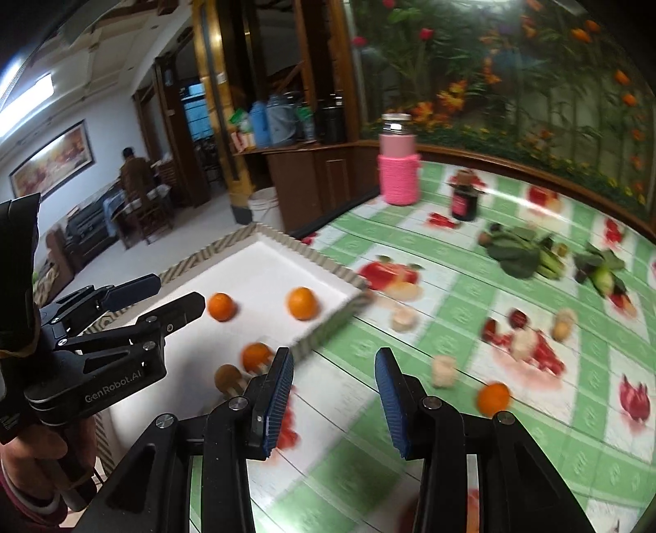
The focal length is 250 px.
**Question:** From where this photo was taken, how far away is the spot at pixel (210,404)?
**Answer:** 200 millimeters

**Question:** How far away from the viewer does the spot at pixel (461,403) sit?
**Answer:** 182 millimeters

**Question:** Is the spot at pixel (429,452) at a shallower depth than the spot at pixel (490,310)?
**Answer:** yes

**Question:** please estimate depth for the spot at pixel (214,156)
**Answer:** 3463 millimeters

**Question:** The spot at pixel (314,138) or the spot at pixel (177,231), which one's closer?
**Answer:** the spot at pixel (314,138)

